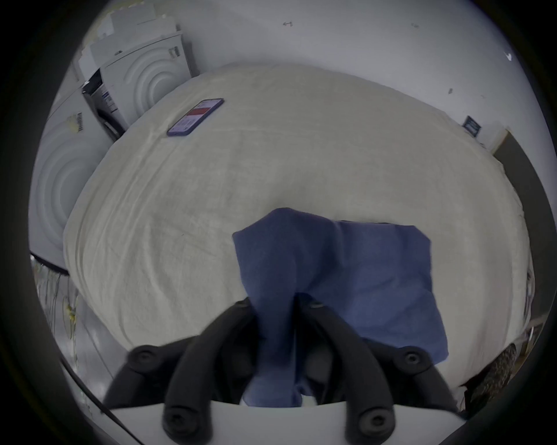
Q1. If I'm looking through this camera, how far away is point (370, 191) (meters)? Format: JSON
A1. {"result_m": 0.211}

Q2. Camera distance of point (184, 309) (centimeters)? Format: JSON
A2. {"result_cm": 15.1}

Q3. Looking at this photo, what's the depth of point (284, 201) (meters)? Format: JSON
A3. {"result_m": 0.205}

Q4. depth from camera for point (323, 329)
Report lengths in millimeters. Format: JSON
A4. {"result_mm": 65}

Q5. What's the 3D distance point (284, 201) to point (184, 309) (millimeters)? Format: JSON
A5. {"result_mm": 178}

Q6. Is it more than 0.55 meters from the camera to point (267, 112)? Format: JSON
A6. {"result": false}

